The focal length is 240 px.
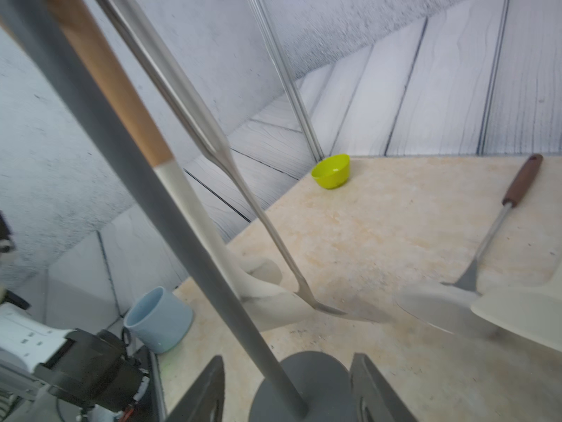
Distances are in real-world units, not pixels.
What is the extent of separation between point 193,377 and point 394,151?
654 millimetres

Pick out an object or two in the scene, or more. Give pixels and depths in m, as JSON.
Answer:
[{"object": "pole", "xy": [176, 219], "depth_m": 0.157}, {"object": "blue cup", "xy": [157, 321], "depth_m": 0.442}]

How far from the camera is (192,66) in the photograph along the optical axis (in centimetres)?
65.5

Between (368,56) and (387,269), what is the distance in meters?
0.48

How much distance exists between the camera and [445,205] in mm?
399

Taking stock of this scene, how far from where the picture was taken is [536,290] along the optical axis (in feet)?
0.80

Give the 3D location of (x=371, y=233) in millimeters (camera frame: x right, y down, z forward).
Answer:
(170, 41, 435)

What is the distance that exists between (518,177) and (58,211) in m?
0.89

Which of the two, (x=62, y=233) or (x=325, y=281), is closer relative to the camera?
(x=325, y=281)

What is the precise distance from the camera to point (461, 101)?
466 millimetres

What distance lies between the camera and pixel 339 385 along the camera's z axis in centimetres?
26.7

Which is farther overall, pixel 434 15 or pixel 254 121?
pixel 254 121

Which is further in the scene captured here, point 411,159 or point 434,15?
point 411,159

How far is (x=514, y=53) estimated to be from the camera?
0.38 metres

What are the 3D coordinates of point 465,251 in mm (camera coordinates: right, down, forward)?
(261, 53, 320)

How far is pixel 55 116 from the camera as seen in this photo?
20.77 inches

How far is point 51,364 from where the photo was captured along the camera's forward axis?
1.093 feet

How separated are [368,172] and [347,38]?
1.008 ft
